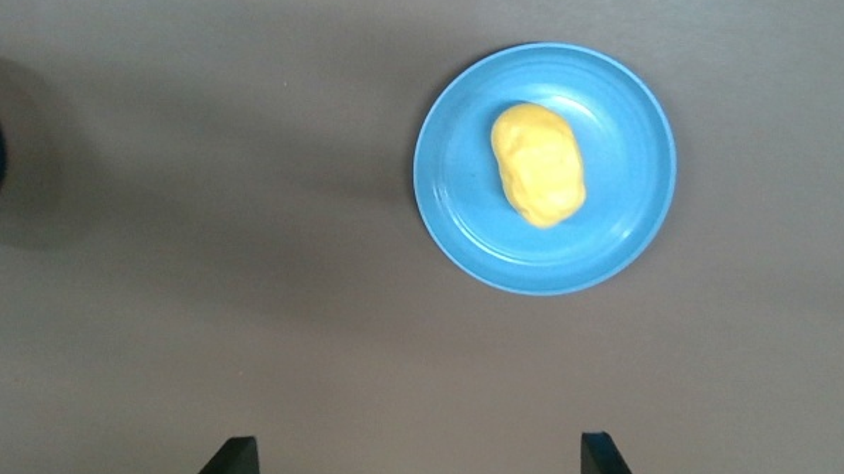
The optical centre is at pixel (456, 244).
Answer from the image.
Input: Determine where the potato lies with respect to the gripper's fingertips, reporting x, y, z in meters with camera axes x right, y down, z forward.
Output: (0.069, -0.117, 0.223)
